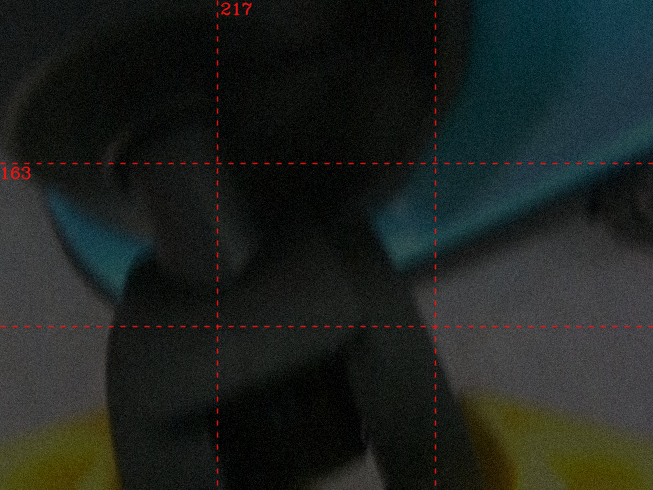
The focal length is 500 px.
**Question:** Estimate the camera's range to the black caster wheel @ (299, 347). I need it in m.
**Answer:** I'd estimate 0.059 m.

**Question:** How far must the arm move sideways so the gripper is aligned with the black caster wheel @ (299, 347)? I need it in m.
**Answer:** Best guess: 0.003 m left.

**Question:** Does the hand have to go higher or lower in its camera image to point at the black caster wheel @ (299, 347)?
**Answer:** Go up.

